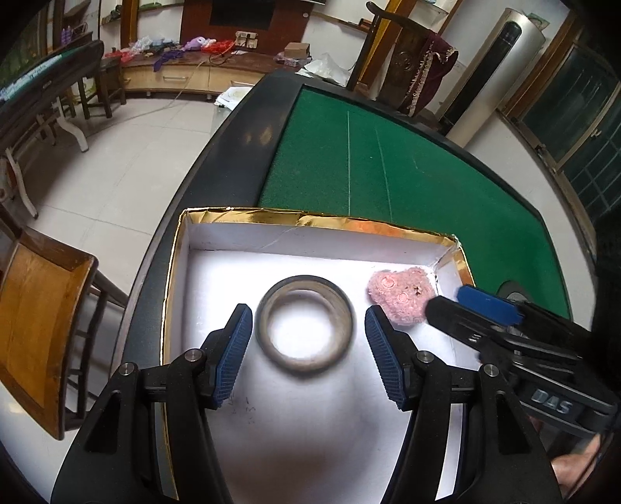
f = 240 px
is pixel (468, 100) more distant from the lens than pixel (249, 326)
Return a boolean.
Answer:
True
Say how far the grey tape roll at (306, 282) is from pixel (138, 309). In inches, please. Just the number.
Answer:
4.5
How long would a straight line from pixel (471, 343) to pixel (250, 146) be, in inches? Just the number.
Answer:
9.7
Give the pixel coordinates of the green table.
Answer:
(349, 154)
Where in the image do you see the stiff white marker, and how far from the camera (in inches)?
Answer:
No stiff white marker visible
